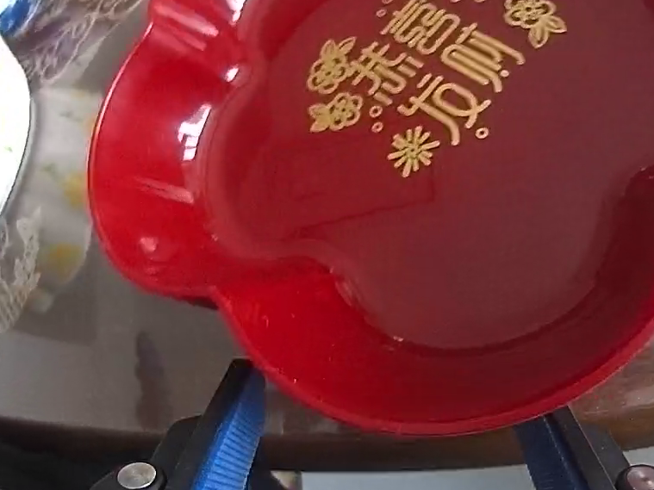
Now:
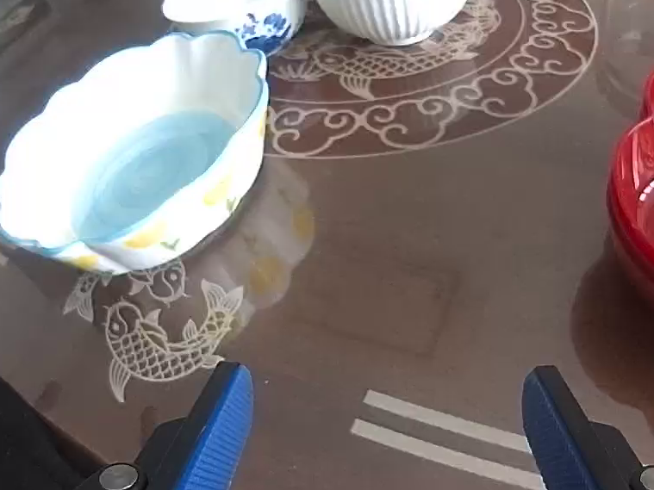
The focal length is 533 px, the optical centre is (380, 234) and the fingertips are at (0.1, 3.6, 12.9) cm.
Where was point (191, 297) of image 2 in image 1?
[13, 240]
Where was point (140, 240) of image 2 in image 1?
out of view
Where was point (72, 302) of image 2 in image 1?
out of view
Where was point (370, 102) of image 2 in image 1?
out of view
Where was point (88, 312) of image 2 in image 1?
out of view
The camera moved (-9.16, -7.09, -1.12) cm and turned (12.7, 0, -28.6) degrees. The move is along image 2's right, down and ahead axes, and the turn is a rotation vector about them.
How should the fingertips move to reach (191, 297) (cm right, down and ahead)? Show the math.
In image 1: (13, 240)
Lens distortion: too large to triangulate
Depth by eye ≈ 24.8 cm
Right of the camera ≈ -9.2 cm
Down from the camera ≈ 3.1 cm
Offset = (right, down, depth) - fingertips = (-9.2, 3.1, 24.8) - (0.1, 3.6, 12.9) = (-9.3, -0.5, 11.9) cm
Between the fingers? no
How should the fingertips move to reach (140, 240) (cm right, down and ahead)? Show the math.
In image 1: out of view, so can't triangulate
Depth by eye ≈ 21.8 cm
Right of the camera ≈ -10.6 cm
Down from the camera ≈ 0.3 cm
Offset = (right, down, depth) - fingertips = (-10.6, 0.3, 21.8) - (0.1, 3.6, 12.9) = (-10.7, -3.3, 8.9) cm
Between the fingers? no
